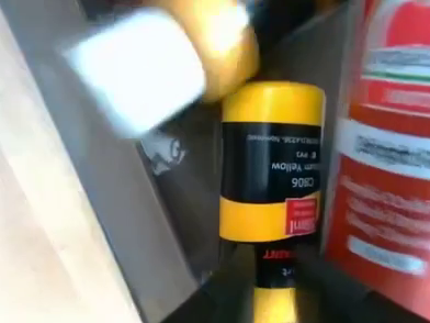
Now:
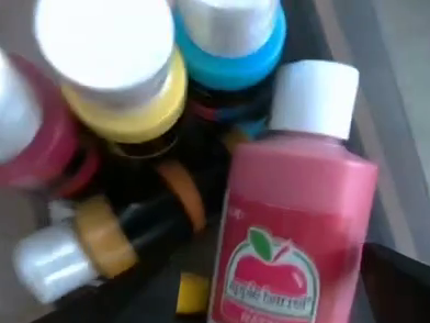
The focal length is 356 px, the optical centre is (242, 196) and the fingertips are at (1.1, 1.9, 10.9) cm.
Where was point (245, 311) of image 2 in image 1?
[399, 88]
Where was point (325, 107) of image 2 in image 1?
out of view
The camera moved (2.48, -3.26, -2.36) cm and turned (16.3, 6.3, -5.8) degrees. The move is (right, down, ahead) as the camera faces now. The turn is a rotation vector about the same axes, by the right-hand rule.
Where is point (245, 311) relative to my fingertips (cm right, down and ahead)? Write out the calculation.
Match in image 1: (399, 88)
Lens distortion: small
With the camera's turn undone = (399, 88) rotated by (-16.3, -6.3, 5.8) degrees = (354, 208)
Shift in x = 354 - 245 = 109 px
Pixels from centre = 354 - 242 = 112 px
Depth = (focal length * move right - pixels from centre * move ahead) / shift = (356 * 2.48 - 112 * (-2.36)) / 109 = (882.88 - (-264.32)) / 109 = 1147.2 / 109 = 10.5 cm
Right of the camera = (x - centre x) * depth / focal length = (245 - 242) * 10.5 / 356 = 0.1 cm
Down from the camera = (y - centre y) * depth / focal length = (311 - 196) * 10.5 / 356 = 3.4 cm
Offset = (right, down, depth) - fingertips = (0.1, 3.4, 10.5) - (1.1, 1.9, 10.9) = (-1.0, 1.5, -0.4) cm
If I closed now, would that point be between the fingertips? maybe
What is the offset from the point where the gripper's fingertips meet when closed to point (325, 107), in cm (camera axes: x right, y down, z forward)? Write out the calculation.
Match in image 1: out of view, so can't triangulate
Depth ~ 10.5 cm
Right of the camera = (x - centre x) * depth / focal length = (325 - 242) * 10.5 / 356 = 2.4 cm
Down from the camera = (y - centre y) * depth / focal length = (107 - 196) * 10.5 / 356 = -2.6 cm
Offset = (right, down, depth) - fingertips = (2.4, -2.6, 10.5) - (1.1, 1.9, 10.9) = (1.3, -4.5, -0.4) cm
If I closed now, would that point be between the fingertips? no
